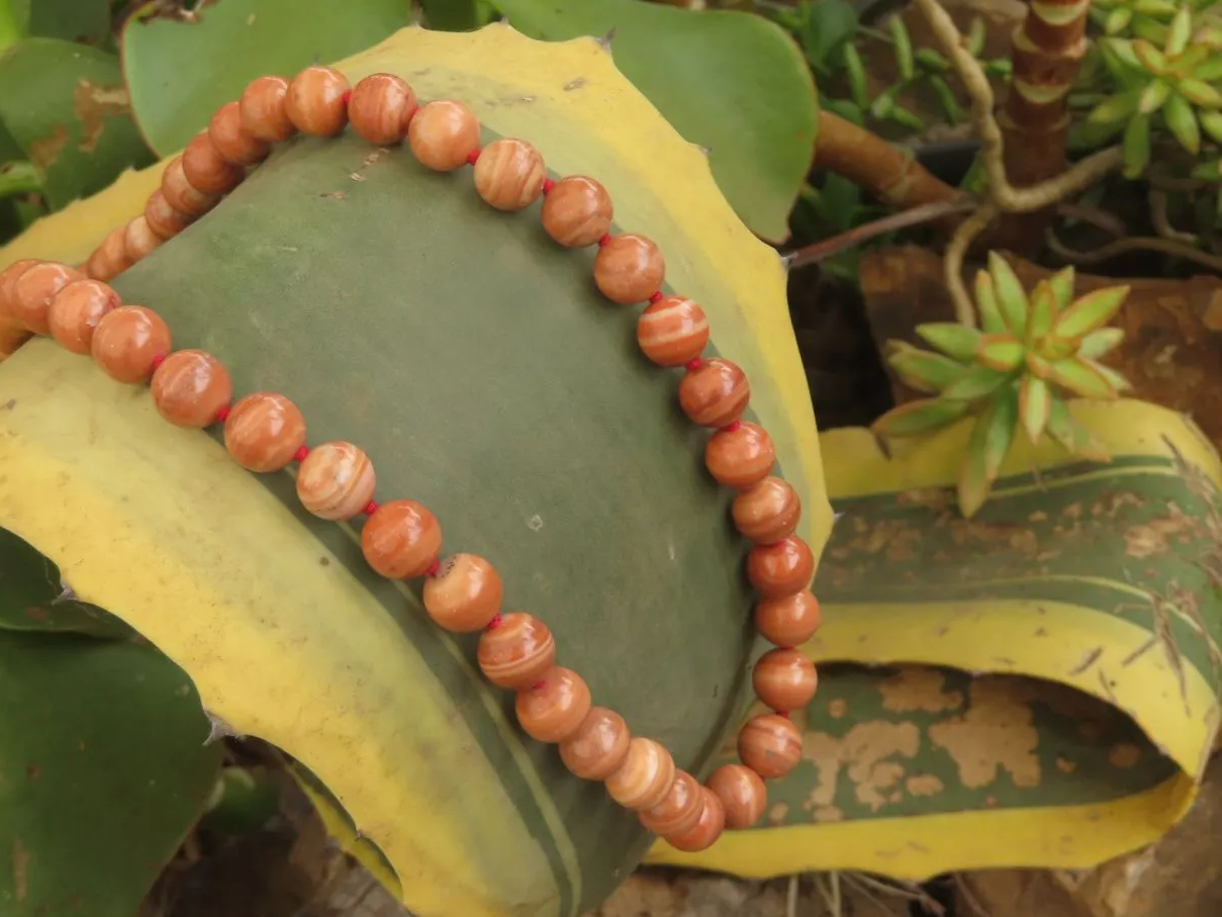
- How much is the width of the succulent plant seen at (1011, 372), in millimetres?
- Approx. 42 millimetres
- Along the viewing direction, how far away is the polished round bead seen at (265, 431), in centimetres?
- Approx. 16.9 centimetres
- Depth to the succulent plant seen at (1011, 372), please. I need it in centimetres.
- Approx. 23.5 centimetres
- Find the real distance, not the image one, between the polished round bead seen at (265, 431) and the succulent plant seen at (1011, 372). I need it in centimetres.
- Approx. 11.9 centimetres
